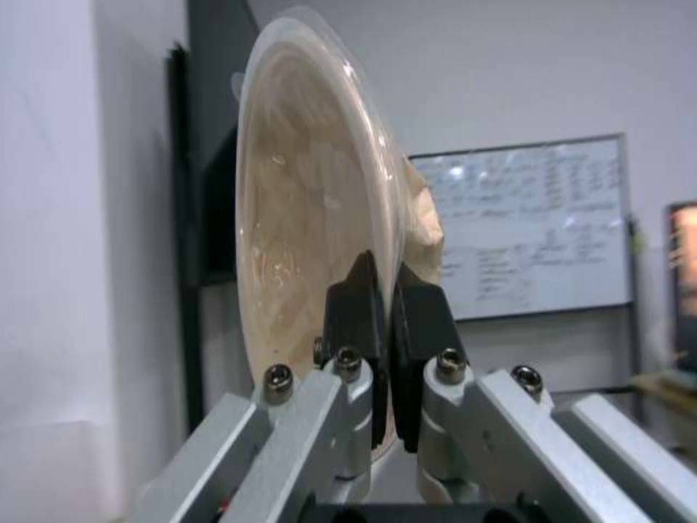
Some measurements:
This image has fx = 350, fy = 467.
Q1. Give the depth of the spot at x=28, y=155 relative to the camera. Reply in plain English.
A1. About 663 mm from the camera.

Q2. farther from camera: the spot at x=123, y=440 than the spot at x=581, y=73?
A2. nope

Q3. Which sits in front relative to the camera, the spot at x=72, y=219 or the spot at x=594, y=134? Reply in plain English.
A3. The spot at x=72, y=219, it seems.

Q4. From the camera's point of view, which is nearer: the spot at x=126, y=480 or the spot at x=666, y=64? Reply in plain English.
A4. Pretty sure it's the spot at x=126, y=480.

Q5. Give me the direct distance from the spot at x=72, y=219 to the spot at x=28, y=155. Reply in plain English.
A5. 123 mm or so.

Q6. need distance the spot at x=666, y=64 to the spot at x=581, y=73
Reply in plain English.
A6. Around 469 mm, point to point.

